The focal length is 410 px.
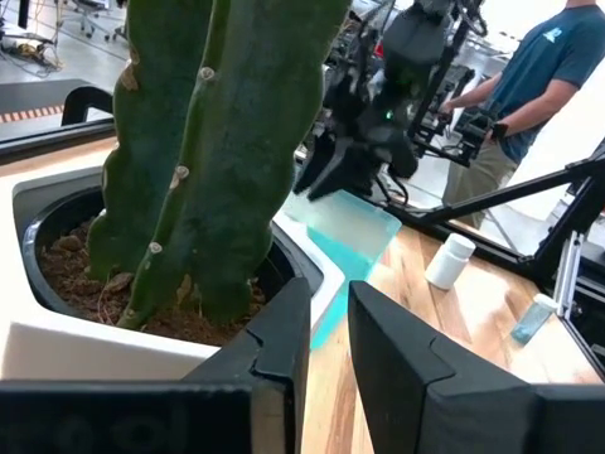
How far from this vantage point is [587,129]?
3151mm

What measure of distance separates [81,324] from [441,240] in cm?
71.6

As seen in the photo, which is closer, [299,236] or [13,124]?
[299,236]

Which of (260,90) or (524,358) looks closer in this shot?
(260,90)

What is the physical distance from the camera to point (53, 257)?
0.531ft

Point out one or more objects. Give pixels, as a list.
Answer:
- person (545, 76)

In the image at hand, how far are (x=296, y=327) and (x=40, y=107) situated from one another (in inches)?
132.98

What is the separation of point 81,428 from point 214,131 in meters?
0.108

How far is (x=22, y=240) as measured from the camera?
0.144 m

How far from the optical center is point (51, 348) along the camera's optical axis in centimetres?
11.6

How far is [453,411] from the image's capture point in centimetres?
5.0

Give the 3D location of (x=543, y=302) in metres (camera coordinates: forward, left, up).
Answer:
(0.509, -0.300, -0.094)

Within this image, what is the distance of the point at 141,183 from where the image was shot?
5.85 inches

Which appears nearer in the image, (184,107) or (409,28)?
(184,107)

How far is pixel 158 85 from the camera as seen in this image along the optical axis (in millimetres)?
136

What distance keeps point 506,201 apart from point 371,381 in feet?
2.425

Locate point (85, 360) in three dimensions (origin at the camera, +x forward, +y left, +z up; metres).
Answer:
(0.119, 0.065, -0.040)

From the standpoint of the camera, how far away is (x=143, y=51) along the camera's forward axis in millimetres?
132
